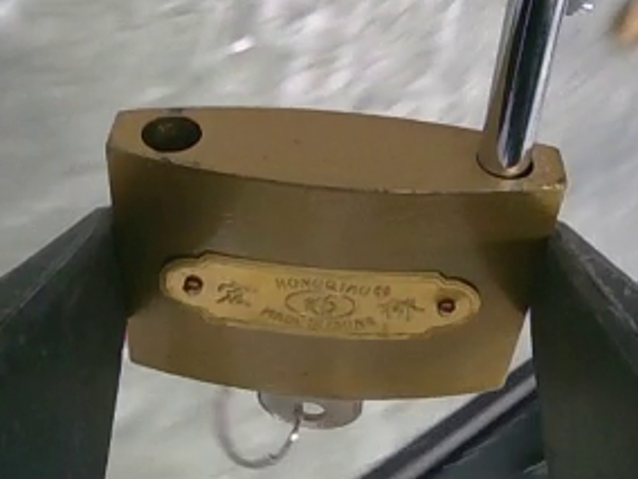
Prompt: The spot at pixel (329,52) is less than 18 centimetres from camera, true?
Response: no

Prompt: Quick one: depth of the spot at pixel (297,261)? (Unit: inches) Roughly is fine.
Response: 5 inches from the camera.

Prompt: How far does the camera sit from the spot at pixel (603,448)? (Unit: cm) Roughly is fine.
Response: I'd estimate 10 centimetres.

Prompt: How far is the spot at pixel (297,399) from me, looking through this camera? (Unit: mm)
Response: About 155 millimetres.

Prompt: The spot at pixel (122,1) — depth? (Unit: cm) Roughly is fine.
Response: The camera is 32 centimetres from the spot at pixel (122,1).

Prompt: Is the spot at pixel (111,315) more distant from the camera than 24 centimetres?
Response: no

